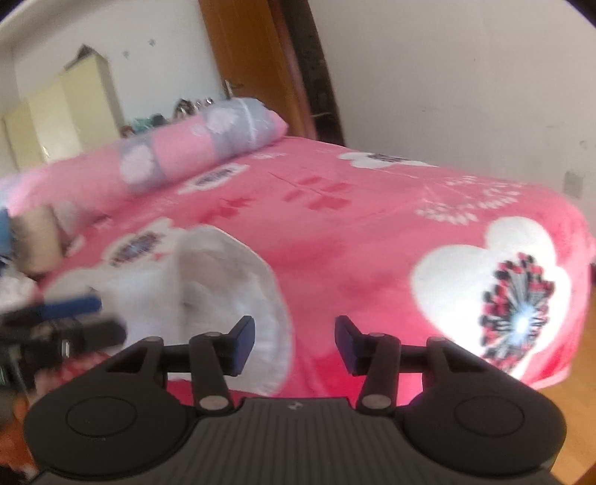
I'd like the distance from the camera to pixel (298, 124). Roughly is fine.

2.47m

I want to know how far pixel (384, 176) is from pixel (247, 299). Roughly is fine.

0.38m

i need the depth for pixel (247, 299)
Roughly is fine.

0.18m

So how far away from us is pixel (63, 171) in this picture? Roughly is fine.

0.71m

How far does pixel (384, 176) lie from the point of view of this shot? Roughly is fine.

0.46m

Is pixel (291, 56) at a shallower depth than pixel (439, 343)? Write 1 for yes and 0 for no.

0

